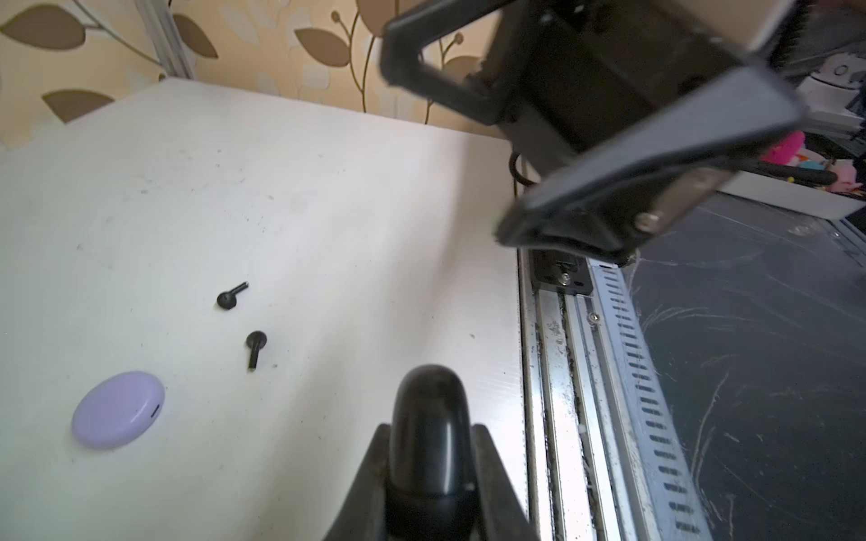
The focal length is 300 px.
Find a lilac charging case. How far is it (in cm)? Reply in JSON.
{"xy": [118, 410], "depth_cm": 21.4}
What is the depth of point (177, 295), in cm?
29.8
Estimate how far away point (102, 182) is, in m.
0.393
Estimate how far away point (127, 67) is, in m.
0.566
